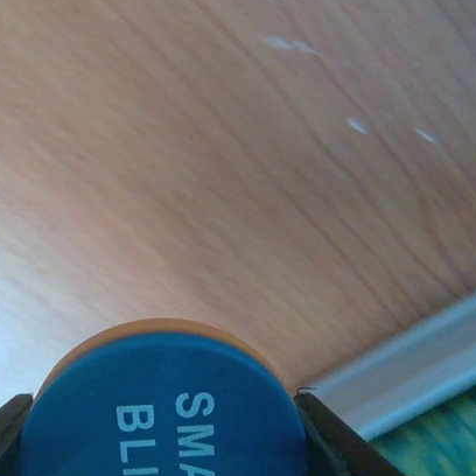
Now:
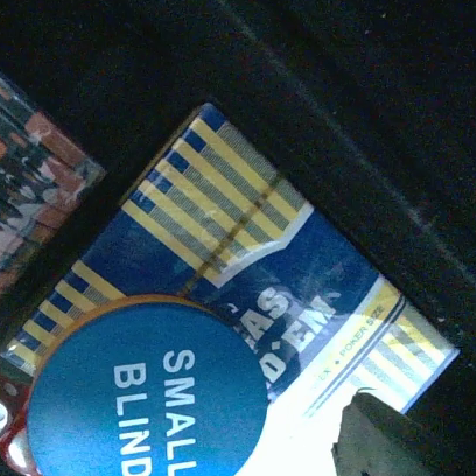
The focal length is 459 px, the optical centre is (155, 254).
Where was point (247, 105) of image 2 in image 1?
out of view
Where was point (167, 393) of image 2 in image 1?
moved
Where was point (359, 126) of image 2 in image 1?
out of view
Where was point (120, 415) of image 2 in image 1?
moved
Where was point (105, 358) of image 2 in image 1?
moved
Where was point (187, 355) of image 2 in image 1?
moved
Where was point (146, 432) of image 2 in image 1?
moved
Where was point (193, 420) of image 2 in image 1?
moved
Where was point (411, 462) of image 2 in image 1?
on the gripper
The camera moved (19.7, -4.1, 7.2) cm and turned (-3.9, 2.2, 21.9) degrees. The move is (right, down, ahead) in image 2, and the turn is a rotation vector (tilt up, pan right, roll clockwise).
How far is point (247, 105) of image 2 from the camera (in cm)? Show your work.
Match in image 1: out of view, so can't triangulate
Estimated depth ≈ 8.6 cm
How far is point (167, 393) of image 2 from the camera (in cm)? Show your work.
Match in image 1: it moved, so can't triangulate
Estimated depth ≈ 9.1 cm
